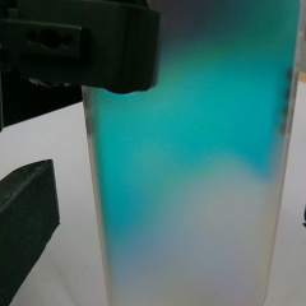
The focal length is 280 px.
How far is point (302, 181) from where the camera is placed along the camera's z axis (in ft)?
0.775

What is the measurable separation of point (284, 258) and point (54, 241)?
0.166 metres

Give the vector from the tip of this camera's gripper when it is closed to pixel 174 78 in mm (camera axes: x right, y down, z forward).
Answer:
(-4, -30, -24)

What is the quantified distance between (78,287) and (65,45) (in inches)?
6.44

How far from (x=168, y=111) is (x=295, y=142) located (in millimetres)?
242

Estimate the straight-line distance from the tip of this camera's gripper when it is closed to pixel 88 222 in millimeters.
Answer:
139

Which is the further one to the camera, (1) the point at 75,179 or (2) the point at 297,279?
(1) the point at 75,179

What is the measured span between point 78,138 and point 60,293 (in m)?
0.205

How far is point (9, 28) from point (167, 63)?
1.72 inches

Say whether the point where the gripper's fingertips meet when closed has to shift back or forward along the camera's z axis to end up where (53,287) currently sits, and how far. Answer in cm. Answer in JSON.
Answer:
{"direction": "forward", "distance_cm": 6.9}

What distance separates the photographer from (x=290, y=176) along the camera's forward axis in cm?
24.4

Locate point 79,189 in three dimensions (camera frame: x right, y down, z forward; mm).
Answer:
(-69, 34, 264)

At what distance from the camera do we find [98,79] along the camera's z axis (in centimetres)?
6.6

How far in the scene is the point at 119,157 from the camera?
0.100m

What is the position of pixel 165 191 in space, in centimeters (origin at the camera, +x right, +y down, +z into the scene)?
(0.5, 1.5, 10.4)

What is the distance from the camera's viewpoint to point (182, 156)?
9.8cm

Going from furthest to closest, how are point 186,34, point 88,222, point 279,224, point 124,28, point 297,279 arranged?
point 88,222 > point 279,224 > point 297,279 > point 186,34 > point 124,28

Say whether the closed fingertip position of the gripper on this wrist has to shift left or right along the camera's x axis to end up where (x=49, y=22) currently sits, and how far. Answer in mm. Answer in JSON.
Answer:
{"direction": "left", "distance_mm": 35}

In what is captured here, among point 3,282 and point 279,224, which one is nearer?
point 3,282

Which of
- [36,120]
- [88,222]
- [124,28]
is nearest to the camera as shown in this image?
[124,28]

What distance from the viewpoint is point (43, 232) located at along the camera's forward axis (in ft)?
0.314

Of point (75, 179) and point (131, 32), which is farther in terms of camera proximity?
point (75, 179)

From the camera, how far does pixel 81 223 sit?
226 millimetres

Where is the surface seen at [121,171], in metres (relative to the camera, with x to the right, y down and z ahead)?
(-0.011, 0.007, 0.102)

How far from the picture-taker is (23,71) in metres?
0.068

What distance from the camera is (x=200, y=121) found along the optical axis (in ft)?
0.306

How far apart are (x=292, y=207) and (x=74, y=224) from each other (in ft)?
0.571
